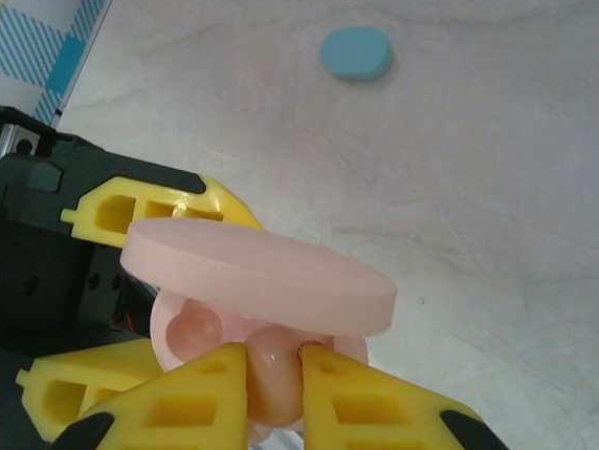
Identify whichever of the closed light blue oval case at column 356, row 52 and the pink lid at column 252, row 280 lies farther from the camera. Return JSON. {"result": "closed light blue oval case"}
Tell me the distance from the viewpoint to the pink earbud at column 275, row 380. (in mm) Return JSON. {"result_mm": 83}
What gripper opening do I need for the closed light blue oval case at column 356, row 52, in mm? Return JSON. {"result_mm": 44}
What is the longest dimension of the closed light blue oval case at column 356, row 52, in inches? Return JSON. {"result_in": 2.4}
